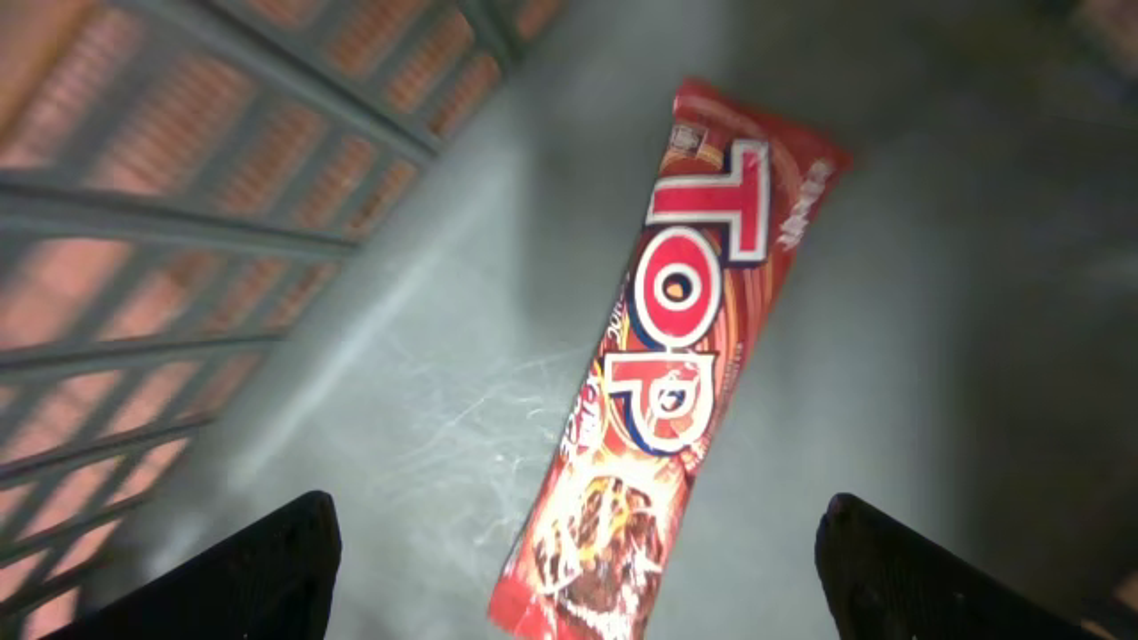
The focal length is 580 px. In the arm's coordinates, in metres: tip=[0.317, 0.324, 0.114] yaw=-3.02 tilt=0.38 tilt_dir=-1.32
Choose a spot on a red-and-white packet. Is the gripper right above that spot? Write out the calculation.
Red-and-white packet: at (749, 169)
Spot straight below the gripper: (582, 410)
Error right in the picture ~ 0.047 m
Error up in the picture ~ 0.072 m
Picture right, in the arm's axes = (cos(yaw), sin(yaw)) = (cos(-3.02), sin(-3.02)) = (-0.993, -0.121)
Picture up, in the arm's axes = (-sin(yaw), cos(yaw)) = (0.121, -0.993)
Move = error right * picture right + error up * picture up = 0.047 * (-0.993, -0.121) + 0.072 * (0.121, -0.993) = (-0.038, -0.077) m
Target = tip + move = (0.317, 0.324) + (-0.038, -0.077) = (0.279, 0.247) m
Distance to move = sqrt((-0.038)**2 + (-0.077)**2) = 0.086 m
Lined up (within 0.02 m)? 0.086 >= 0.02, so no
